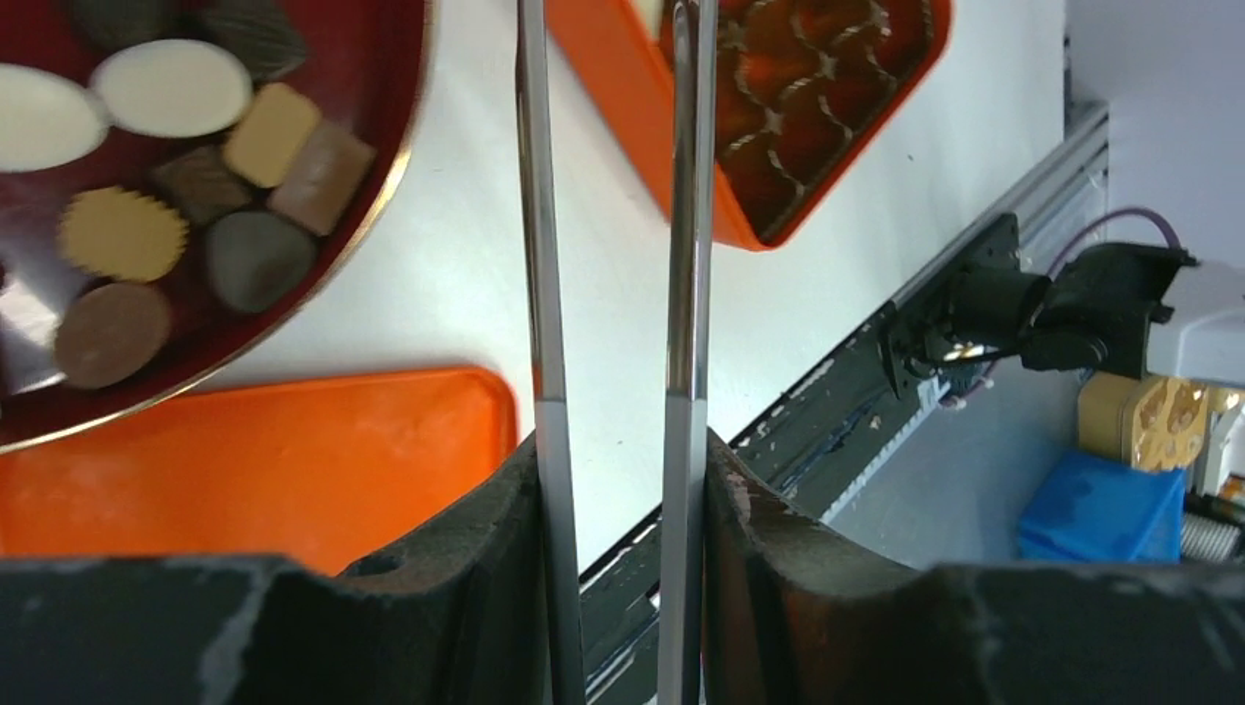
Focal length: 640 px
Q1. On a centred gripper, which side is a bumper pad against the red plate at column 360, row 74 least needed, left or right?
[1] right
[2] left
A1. 1

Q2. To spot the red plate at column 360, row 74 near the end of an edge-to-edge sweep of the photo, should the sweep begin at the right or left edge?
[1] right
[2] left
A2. 1

